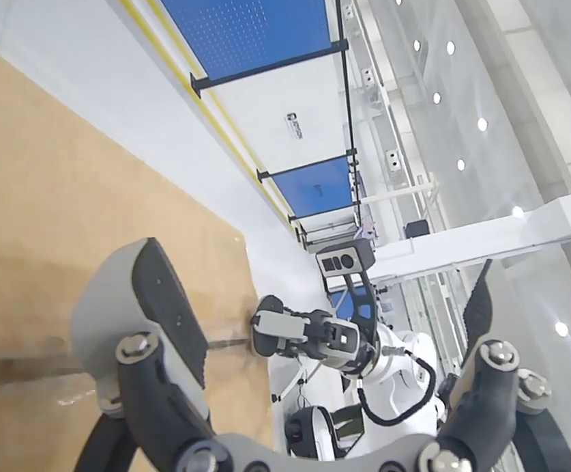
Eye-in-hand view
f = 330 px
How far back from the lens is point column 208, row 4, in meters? It's about 1.944 meters away.
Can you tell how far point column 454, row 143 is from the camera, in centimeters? Point column 454, row 143 sits about 732.3 centimeters away.
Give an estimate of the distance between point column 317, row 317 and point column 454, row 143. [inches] Close to 329.1 inches.
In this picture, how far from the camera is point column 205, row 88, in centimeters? 245.4 centimeters, roughly.
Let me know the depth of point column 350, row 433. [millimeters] Looks like 3136 millimeters.
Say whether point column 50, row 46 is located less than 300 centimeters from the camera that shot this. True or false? True
